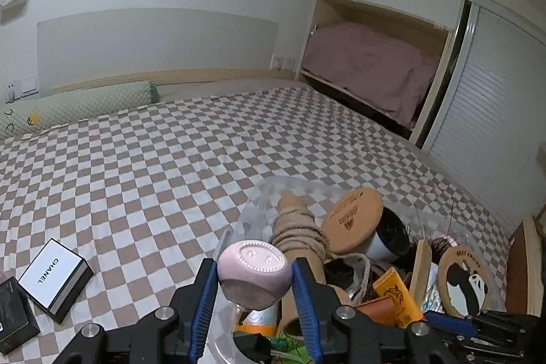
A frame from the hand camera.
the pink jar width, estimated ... 0.032 metres
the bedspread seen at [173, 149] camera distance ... 0.693 metres
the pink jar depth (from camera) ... 0.101 metres
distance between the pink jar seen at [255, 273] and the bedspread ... 0.659 metres
